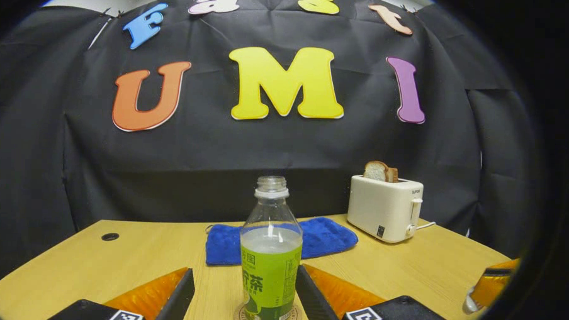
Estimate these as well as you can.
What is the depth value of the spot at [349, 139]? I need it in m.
About 0.589 metres
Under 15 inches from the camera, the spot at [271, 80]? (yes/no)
No
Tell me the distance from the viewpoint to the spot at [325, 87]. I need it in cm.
About 58.3 centimetres
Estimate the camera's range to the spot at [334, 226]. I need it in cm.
About 44.6 centimetres
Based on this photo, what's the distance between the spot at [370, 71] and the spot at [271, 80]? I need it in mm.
About 360 millimetres
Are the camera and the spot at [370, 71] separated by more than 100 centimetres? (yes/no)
No
